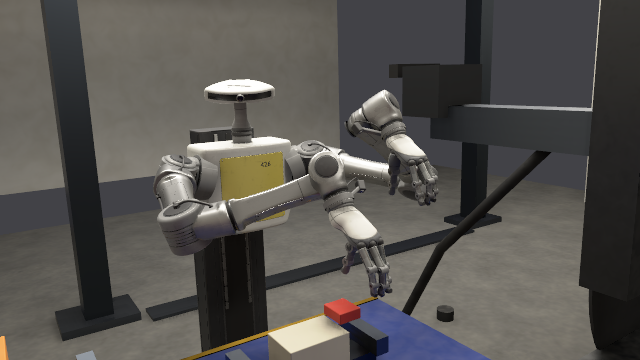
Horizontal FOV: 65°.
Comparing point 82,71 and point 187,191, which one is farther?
point 82,71

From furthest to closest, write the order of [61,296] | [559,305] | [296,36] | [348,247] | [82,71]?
[296,36] > [61,296] > [559,305] > [82,71] > [348,247]

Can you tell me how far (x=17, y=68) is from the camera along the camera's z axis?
6.697m

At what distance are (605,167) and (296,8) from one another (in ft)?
26.758

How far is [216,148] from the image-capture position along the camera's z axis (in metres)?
1.506

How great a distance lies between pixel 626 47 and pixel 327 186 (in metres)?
0.840

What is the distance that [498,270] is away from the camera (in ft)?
12.168

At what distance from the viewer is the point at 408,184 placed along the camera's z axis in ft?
4.878

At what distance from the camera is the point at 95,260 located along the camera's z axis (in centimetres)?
297.2

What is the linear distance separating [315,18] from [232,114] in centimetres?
235.7

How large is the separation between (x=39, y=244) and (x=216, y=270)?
143.56 inches

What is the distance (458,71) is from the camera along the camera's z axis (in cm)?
174.7

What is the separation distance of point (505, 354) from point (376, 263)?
198.9 cm

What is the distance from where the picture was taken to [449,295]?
3314mm

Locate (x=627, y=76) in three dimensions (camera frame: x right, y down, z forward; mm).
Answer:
(760, -256, 1243)

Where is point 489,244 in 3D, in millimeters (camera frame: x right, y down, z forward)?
(1442, 549, 4278)

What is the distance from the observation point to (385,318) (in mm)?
1222

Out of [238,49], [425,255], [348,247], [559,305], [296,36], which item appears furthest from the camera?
[296,36]

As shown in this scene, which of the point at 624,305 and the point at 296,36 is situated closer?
the point at 624,305

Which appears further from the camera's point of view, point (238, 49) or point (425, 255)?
point (238, 49)

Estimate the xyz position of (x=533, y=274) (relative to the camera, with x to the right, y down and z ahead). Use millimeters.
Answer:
(1535, 680, 3617)

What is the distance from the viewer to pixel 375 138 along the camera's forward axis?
1.324 m

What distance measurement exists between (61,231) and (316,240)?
2.605 m
